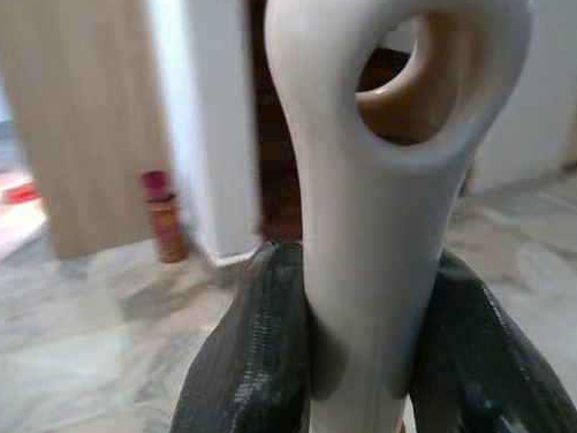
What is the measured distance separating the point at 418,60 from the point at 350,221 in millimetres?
26

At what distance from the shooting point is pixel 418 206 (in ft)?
0.19

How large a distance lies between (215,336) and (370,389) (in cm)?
2.9

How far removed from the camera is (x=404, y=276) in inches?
2.53

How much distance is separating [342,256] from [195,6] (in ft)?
3.71

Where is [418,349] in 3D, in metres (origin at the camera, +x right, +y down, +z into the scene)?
(0.022, 0.022, 0.076)

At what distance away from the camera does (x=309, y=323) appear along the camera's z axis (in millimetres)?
75

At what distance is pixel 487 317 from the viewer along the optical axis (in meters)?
0.07

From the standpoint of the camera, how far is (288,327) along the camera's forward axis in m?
0.06

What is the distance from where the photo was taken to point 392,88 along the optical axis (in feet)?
0.23

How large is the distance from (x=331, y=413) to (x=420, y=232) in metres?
0.04

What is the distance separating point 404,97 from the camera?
0.222 feet

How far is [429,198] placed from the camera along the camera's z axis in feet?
0.20

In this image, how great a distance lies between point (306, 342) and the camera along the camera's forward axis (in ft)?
0.21

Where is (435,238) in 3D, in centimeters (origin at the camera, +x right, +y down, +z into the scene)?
(2.1, 0.3, 6.4)

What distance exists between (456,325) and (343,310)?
0.056 feet

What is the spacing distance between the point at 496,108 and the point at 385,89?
0.68 inches

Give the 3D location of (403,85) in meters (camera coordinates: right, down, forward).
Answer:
(0.017, -0.019, 0.068)
